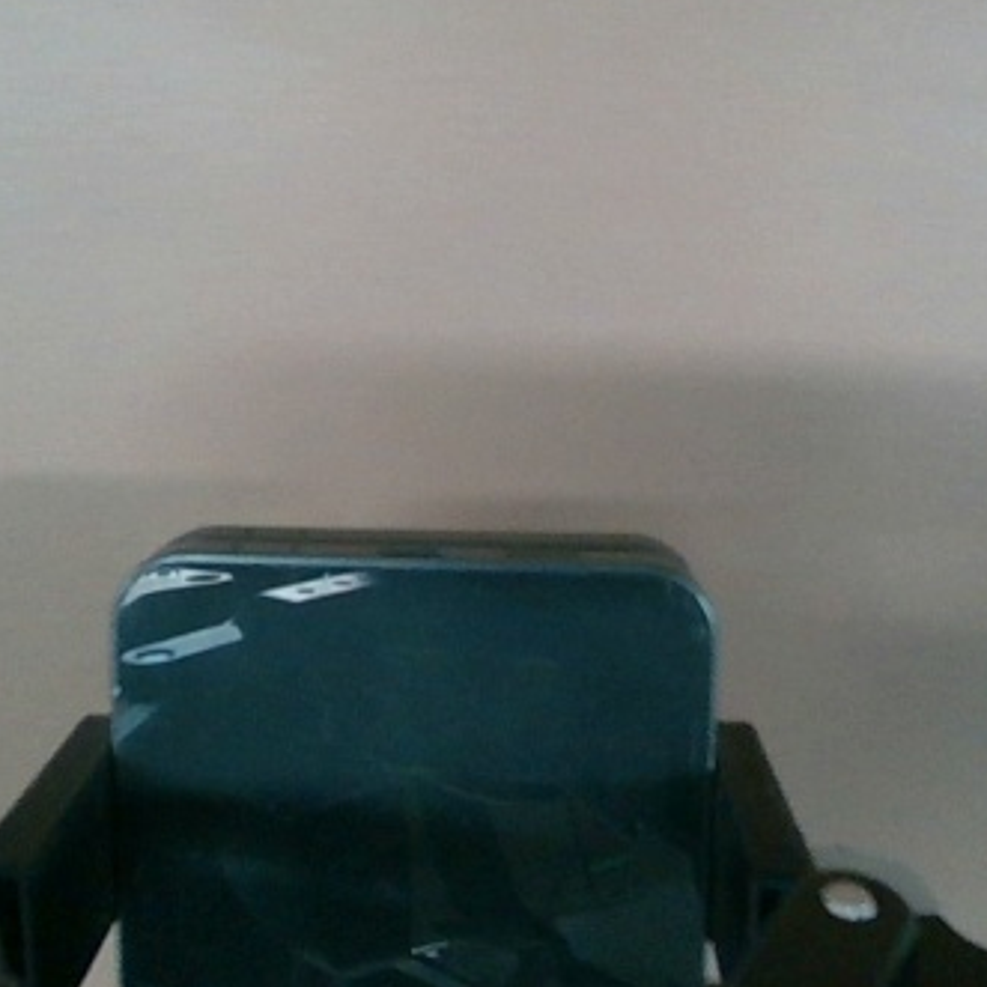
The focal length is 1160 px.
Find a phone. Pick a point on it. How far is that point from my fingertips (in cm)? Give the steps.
Where the fingertips would meet: pixel (426, 767), depth ≈ 16.4 cm
Phone: pixel (412, 752), depth ≈ 13.5 cm
Forward = object depth − fingertip depth = 13.5 − 16.4 = -2.9 cm
Right of the fingertips ≈ 0.0 cm
Down from the fingertips ≈ -1.2 cm
Distance = √(forward² + right² + down²) = √((-2.9)² + 0.0² + (-1.2)²) = 3.1 cm
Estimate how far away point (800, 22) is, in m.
0.236
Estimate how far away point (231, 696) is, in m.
0.135
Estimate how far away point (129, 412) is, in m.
0.233
